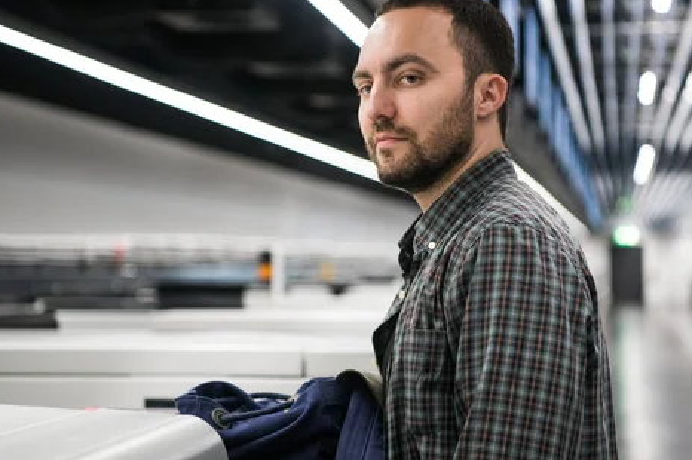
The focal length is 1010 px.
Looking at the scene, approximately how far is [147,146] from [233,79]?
3265 millimetres

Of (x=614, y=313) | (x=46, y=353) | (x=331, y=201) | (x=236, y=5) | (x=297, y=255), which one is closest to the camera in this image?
(x=46, y=353)

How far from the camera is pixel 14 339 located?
2.98 m

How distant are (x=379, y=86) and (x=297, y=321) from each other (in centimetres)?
260

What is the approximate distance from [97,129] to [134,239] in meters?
1.68

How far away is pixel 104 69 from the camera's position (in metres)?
5.11

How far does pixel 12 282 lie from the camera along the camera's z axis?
26.1 ft

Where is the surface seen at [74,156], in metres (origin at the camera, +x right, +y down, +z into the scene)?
(-2.96, -0.80, 11.04)

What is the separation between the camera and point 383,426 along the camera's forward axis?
4.76 feet

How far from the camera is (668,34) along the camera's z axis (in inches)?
416

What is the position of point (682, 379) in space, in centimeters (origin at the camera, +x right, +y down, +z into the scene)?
(445, 197, 1323)

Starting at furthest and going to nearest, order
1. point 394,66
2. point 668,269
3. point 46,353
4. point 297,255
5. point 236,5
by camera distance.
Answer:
point 668,269
point 297,255
point 236,5
point 46,353
point 394,66

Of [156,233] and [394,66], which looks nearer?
[394,66]

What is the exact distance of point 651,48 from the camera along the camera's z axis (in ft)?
36.8

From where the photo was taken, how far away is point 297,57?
8.45m

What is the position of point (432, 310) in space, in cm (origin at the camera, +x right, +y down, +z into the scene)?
(12, 11, 136)

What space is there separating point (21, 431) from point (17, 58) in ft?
30.3

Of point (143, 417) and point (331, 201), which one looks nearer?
point (143, 417)

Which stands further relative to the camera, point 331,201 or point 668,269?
point 668,269

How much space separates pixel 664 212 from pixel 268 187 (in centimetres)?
2876

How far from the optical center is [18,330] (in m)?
3.59

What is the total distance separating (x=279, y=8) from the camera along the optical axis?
7439mm

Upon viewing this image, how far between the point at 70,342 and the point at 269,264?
560 cm
